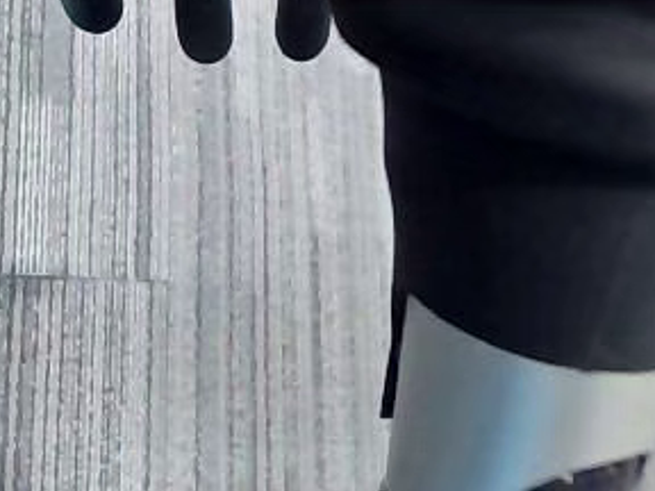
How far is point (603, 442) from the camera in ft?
0.252

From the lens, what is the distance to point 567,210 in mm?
64

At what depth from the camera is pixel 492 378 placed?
7.4 cm

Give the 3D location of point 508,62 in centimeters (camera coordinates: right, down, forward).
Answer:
(1.6, -1.6, 5.8)

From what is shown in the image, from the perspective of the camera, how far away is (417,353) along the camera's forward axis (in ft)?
0.265

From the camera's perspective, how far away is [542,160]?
6.3 centimetres

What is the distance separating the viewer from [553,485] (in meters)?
0.079

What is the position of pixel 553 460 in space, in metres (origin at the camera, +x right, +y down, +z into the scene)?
(0.024, 0.023, 0.077)

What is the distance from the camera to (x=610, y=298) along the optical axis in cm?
6.7

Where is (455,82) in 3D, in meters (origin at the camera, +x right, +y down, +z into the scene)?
(0.012, -0.015, 0.062)

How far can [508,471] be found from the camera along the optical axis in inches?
3.09

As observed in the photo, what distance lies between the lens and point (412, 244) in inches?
3.11
